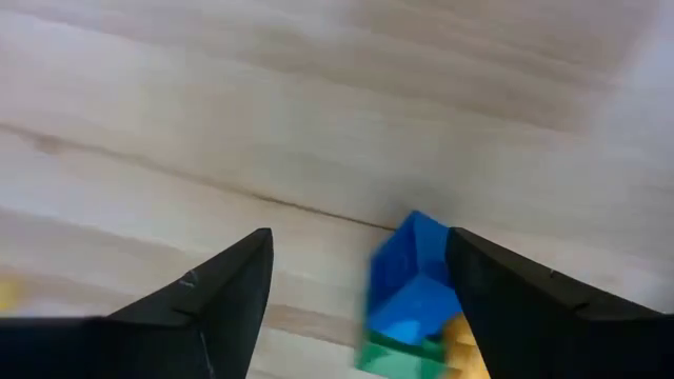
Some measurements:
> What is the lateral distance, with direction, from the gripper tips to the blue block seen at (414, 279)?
Roughly 13 mm to the right.
